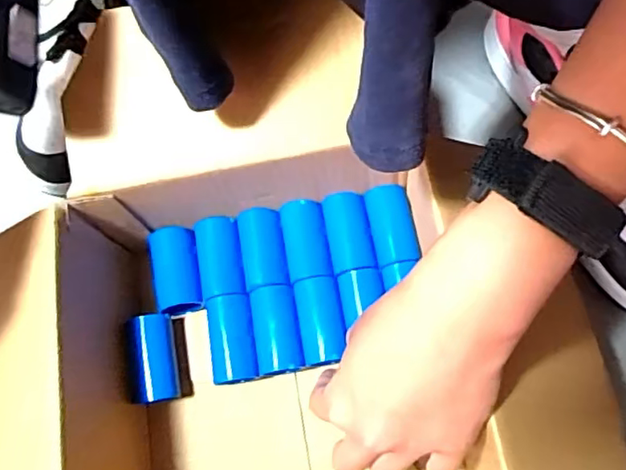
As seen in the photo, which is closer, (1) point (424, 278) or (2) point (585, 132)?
(2) point (585, 132)

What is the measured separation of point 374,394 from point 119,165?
7.36 inches

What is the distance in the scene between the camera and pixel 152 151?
0.33 m

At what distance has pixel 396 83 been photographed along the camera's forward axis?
209 mm

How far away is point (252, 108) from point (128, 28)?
0.08 metres

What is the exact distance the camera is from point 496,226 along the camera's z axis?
23.0 cm

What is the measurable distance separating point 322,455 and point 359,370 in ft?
0.40

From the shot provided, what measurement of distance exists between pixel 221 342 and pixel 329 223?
10.4 centimetres

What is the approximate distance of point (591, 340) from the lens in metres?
0.34

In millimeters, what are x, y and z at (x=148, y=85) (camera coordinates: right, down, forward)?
(-92, -84, 334)

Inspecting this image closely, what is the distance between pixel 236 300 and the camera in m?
0.38

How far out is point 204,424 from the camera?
37.9 centimetres

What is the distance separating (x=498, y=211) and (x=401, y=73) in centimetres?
6.9

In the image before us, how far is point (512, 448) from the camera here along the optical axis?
270 mm

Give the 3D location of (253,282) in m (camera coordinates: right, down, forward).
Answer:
(-0.038, 0.031, 0.381)

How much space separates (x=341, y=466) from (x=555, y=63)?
0.26 metres

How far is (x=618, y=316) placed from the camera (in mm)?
383

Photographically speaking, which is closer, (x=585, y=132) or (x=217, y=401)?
(x=585, y=132)

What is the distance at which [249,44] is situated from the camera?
0.33m

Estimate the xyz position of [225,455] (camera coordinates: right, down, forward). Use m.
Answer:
(-0.055, 0.139, 0.371)

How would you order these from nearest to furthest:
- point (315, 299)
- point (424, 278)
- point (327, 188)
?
point (424, 278), point (315, 299), point (327, 188)

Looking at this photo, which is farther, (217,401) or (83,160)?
(217,401)

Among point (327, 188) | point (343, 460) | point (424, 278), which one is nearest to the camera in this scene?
point (424, 278)
